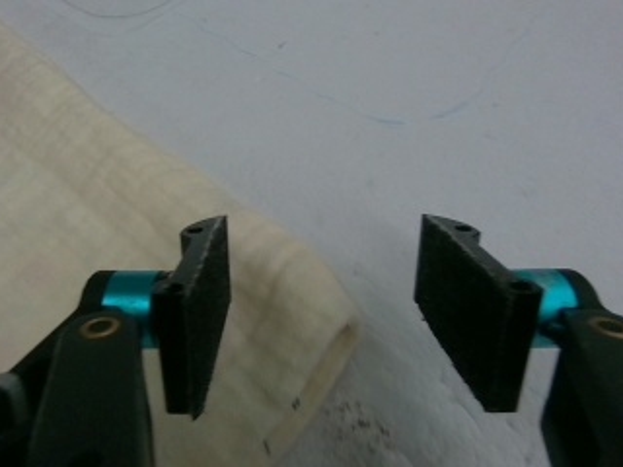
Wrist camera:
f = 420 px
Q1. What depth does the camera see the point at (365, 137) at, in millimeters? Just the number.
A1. 149

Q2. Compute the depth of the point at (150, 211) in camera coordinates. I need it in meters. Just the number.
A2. 0.112

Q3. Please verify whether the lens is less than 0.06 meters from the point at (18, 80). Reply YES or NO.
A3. NO.

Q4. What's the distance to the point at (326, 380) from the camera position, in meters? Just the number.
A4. 0.108

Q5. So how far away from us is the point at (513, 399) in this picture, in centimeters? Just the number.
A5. 7.5

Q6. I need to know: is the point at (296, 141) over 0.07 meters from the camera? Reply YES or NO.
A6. YES.

